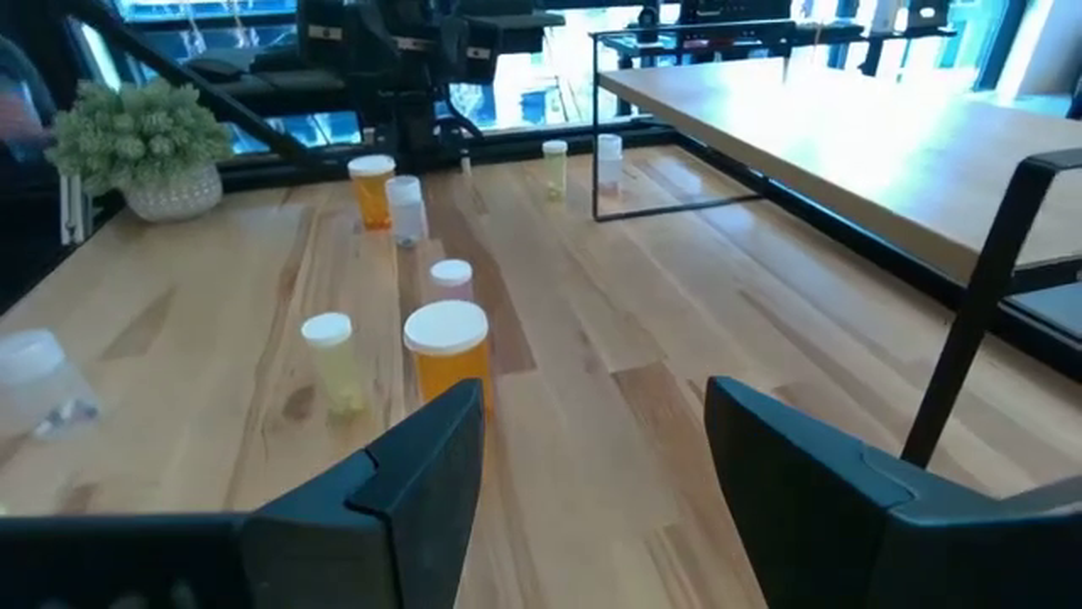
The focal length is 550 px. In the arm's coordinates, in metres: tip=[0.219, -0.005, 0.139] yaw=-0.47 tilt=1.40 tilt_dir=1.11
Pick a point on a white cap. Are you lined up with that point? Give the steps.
White cap: pixel (445, 330)
Going straight down, the gripper lands: below the image
Offset right in the image: about -0.069 m
Offset up in the image: about 0.159 m
Image right, in the arm's axes = (cos(yaw), sin(yaw)) = (cos(-0.47), sin(-0.47)) = (0.892, -0.453)
Image up, in the arm's axes = (-sin(yaw), cos(yaw)) = (0.453, 0.892)
Move = offset right * image right + offset up * image up = -0.069 * (0.892, -0.453) + 0.159 * (0.453, 0.892) = (0.010, 0.173) m
Goal = tip + move = (0.219, -0.005) + (0.010, 0.173) = (0.229, 0.168) m
Distance to move = sqrt(0.010^2 + 0.173^2) = 0.173 m
Lined up (within 0.02 m)? 0.173 >= 0.02, so no
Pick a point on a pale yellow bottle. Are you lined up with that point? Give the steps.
Pale yellow bottle: pixel (328, 329)
Going straight down, the gripper lands: below the image
Offset right in the image: about -0.137 m
Offset up in the image: about 0.170 m
Image right, in the arm's axes = (cos(yaw), sin(yaw)) = (cos(-0.47), sin(-0.47)) = (0.892, -0.453)
Image up, in the arm's axes = (-sin(yaw), cos(yaw)) = (0.453, 0.892)
Move = offset right * image right + offset up * image up = -0.137 * (0.892, -0.453) + 0.170 * (0.453, 0.892) = (-0.045, 0.214) m
Goal = tip + move = (0.219, -0.005) + (-0.045, 0.214) = (0.174, 0.209) m
Distance to move = sqrt((-0.045)^2 + 0.214^2) = 0.219 m
Lined up (within 0.02 m)? 0.219 >= 0.02, so no
